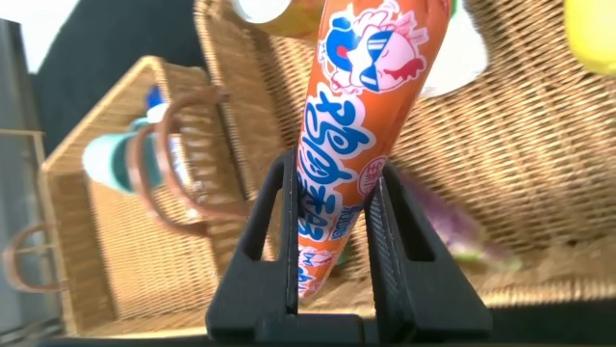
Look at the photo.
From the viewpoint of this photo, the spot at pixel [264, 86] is 31.4 centimetres away.
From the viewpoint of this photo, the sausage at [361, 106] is 8.0 centimetres away.
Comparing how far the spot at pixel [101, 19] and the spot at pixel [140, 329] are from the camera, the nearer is the spot at pixel [140, 329].
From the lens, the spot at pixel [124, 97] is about 39.6 centimetres away.
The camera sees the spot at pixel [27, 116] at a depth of 69.5 centimetres.
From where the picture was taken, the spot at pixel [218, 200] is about 32.1 centimetres away.
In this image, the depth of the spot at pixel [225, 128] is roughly 36.9 centimetres.
